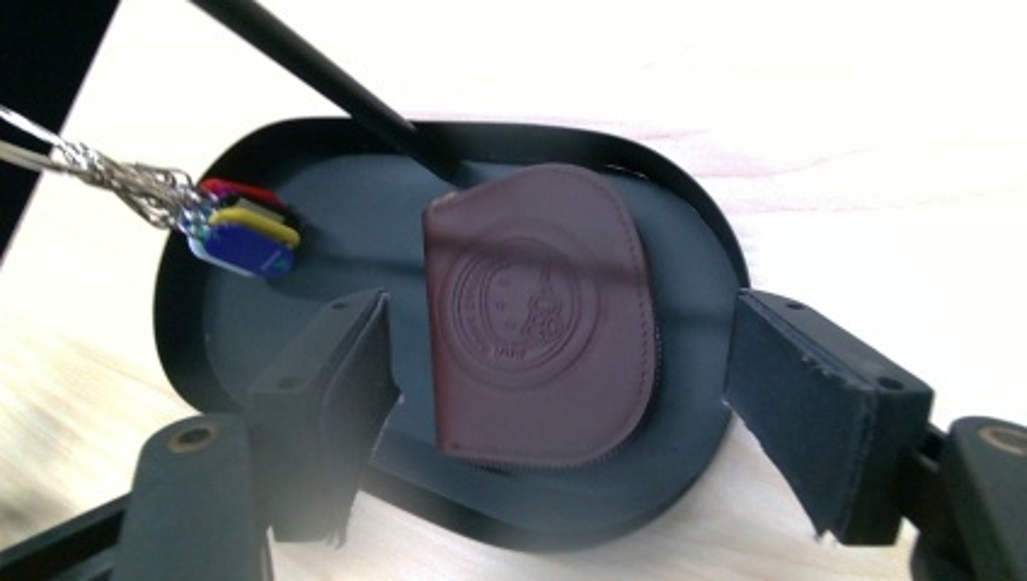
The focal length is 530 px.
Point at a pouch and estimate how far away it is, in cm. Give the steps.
Location: (541, 315)
Edge pixels: (532, 168), (552, 468)
Apparent span = sqrt((552 - 532)^2 + (468 - 168)^2) = 301 px
Real span: about 10.7 cm
Depth = focal length * real span / apparent span = 530 * 10.7 / 301 = 18.8 cm
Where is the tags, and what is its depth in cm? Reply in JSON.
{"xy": [241, 238], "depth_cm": 24.8}
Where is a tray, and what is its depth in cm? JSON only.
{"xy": [219, 352], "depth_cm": 29.0}
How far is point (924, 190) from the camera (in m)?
0.173
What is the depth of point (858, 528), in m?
0.071
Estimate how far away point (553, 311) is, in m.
0.184
